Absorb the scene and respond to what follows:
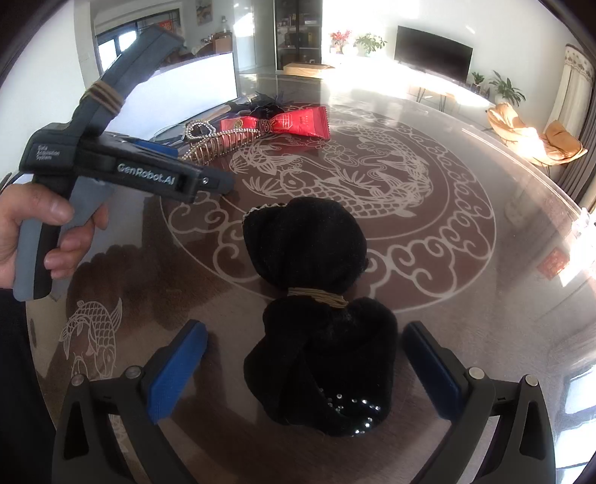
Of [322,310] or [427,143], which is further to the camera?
[427,143]

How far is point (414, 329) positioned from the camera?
95 mm

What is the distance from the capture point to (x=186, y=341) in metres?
0.09

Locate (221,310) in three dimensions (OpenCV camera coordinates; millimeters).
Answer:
(-43, 38, 121)

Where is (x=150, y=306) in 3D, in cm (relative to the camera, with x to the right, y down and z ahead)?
(-9.3, 3.9, 12.1)

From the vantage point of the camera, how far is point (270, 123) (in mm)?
245

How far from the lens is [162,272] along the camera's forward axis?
13.8cm

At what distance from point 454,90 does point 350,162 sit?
2573 millimetres

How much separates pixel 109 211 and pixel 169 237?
11.3 centimetres

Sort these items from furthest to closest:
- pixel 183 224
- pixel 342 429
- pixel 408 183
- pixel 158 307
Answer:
pixel 408 183, pixel 183 224, pixel 158 307, pixel 342 429

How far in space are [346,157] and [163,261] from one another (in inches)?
7.45

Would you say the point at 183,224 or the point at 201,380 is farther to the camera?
the point at 183,224

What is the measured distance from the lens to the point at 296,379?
0.07m

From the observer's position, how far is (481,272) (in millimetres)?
131

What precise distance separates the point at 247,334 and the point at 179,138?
289 millimetres

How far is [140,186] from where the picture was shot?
0.345 feet

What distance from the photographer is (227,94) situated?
0.33 meters

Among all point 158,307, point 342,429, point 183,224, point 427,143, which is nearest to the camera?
point 342,429

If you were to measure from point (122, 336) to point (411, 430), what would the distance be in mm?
174

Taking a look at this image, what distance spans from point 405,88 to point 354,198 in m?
2.77

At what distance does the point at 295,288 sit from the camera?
0.344 ft

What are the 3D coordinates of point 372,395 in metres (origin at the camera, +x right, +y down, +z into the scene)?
(0.028, 0.057, 0.070)

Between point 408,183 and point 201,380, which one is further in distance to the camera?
point 408,183
